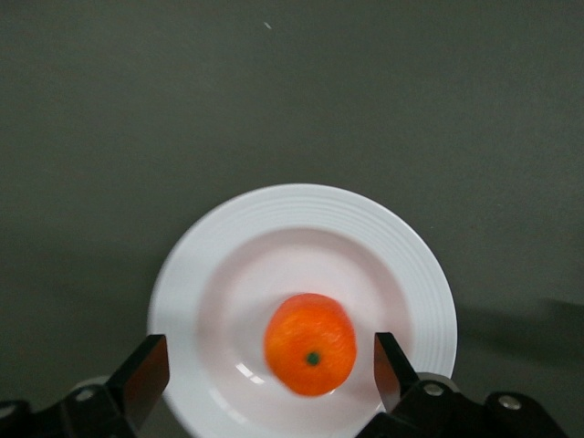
How far from the camera would you say the plate @ x=301, y=196 is? Answer in centimetres. -> About 25 cm from the camera.
I want to know how far the orange @ x=310, y=344 is from the camera. Answer in centimetres. -> Roughly 23 cm from the viewpoint.
How far does the spot at x=504, y=368 lie from the point of view of this shot? Answer in centimetres. -> Roughly 29 cm from the viewpoint.
Say whether the spot at x=279, y=227 sits closer to the lens than the spot at x=39, y=314 does. True or false? -> True.
Please tell me the depth of the spot at x=254, y=33 as seen from the camera. Answer in centimetres. -> Close to 28 cm.
Q: distance between the spot at x=254, y=33 and the orange @ x=310, y=344? Answer in centimetres. -> Just about 24 cm.
How much distance lies between the spot at x=39, y=314 and the plate @ x=301, y=196, point to point? Answer in centimetres. -> That's roughly 25 cm.
What's the camera depth reading for the spot at x=12, y=262? Answer in centimetres. -> It's roughly 30 cm from the lens.
